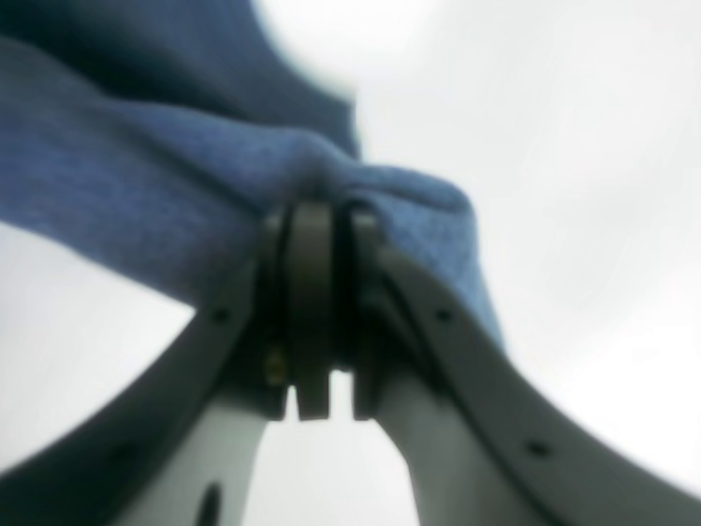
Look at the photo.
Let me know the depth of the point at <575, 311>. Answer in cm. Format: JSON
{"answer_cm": 25.9}

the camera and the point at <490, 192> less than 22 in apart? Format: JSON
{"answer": true}

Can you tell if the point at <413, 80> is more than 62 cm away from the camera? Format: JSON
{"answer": false}

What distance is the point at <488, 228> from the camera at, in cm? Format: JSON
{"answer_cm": 26.2}

